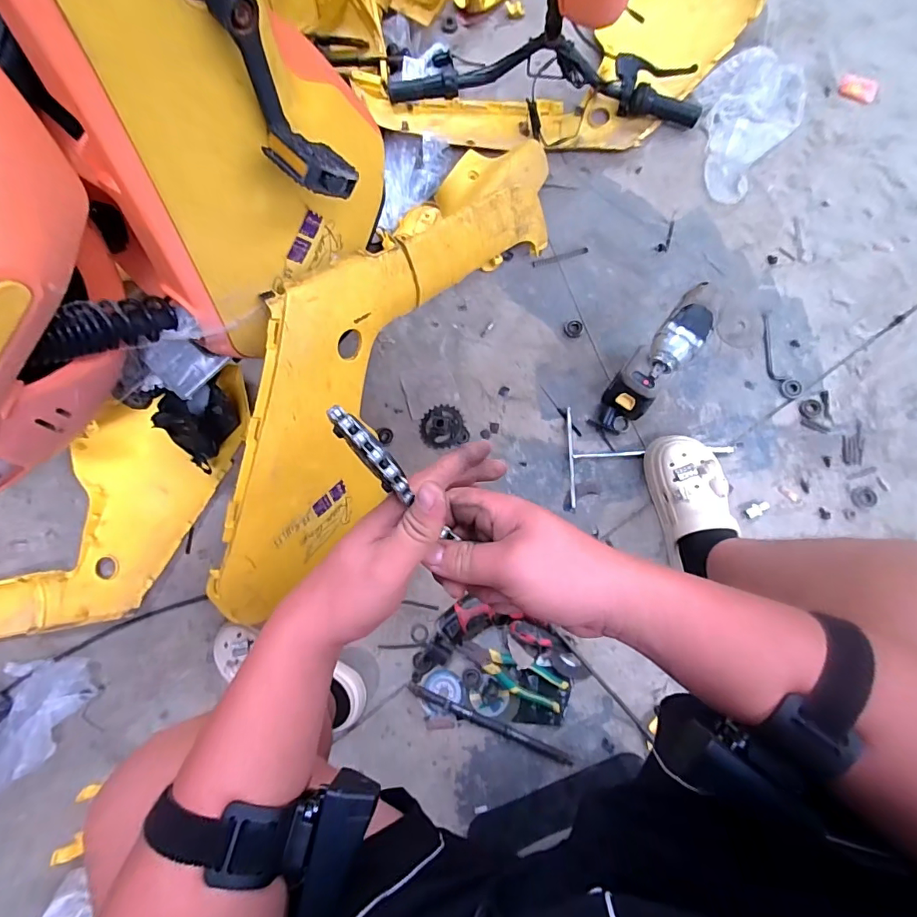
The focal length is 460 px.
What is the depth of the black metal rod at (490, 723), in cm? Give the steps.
Edges: (409, 689), (573, 761)
Physical span across the line of sight ≈ 30.3 cm
Span in the image = √((573 − 409)² + (761 − 689)²) = 179 px
Depth = focal length × physical span / span in the image = 460 × 30.3 / 179 = 77.9 cm
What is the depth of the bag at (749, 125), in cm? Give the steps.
Edges: (802, 69), (707, 193)
Physical span across the line of sight ≈ 31.8 cm
Span in the image = √((802 − 707)² + (193 − 69)²) = 156 px
Depth = focal length × physical span / span in the image = 460 × 31.8 / 156 = 93.8 cm
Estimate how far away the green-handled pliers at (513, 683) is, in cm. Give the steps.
Edges: (465, 642), (562, 714)
Physical span across the line of sight ≈ 20.7 cm
Span in the image = √((562 − 465)² + (714 − 642)²) = 121 px
Depth = focal length × physical span / span in the image = 460 × 20.7 / 121 = 78.7 cm
